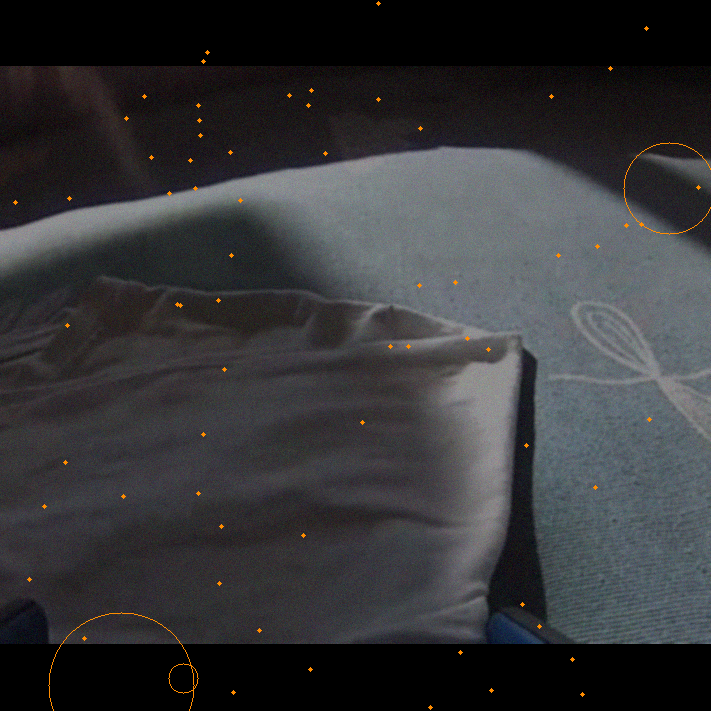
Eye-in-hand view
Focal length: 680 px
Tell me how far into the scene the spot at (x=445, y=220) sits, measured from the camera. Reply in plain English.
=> Looks like 14.4 in.
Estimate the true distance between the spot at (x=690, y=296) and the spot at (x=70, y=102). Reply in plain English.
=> Approximately 26.8 in.
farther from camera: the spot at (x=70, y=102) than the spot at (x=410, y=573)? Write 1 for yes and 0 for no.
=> 1
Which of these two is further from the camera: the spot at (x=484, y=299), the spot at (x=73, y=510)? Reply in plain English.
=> The spot at (x=484, y=299) is further.
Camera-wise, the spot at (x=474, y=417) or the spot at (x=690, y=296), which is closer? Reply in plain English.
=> the spot at (x=474, y=417)
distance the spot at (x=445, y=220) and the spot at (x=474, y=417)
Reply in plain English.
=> The distance is about 6.4 in.
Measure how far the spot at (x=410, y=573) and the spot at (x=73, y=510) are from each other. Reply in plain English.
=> 4.5 in
